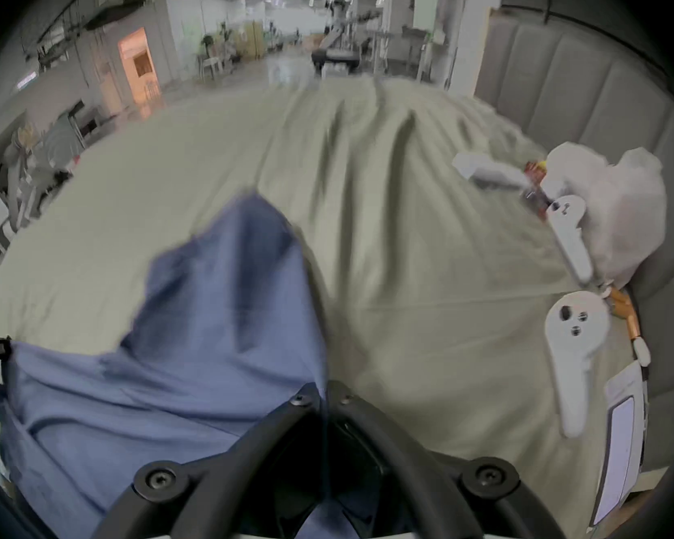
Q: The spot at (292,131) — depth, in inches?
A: The depth is 11.9 in.
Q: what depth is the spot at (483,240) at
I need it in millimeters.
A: Depth: 197 mm.
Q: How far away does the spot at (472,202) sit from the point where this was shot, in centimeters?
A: Somewhere near 22.4 cm.
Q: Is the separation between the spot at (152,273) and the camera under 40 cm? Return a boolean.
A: True
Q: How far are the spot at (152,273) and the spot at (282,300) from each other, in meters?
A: About 0.137 m.
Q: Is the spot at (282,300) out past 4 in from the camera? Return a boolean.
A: True
